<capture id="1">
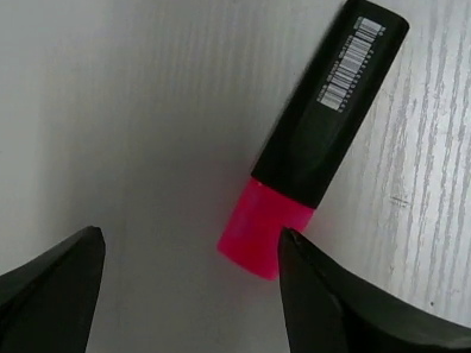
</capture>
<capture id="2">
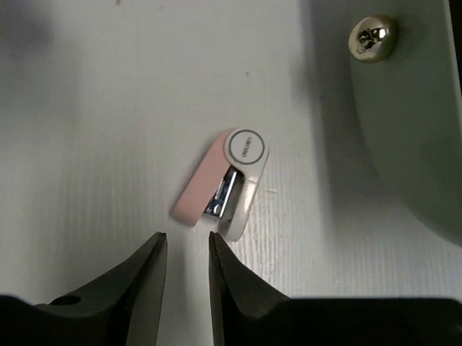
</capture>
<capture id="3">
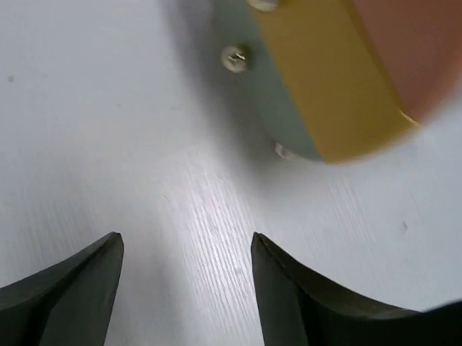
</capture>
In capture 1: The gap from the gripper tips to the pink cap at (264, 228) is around 3.3cm.
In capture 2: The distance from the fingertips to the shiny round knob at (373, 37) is 13.5cm.
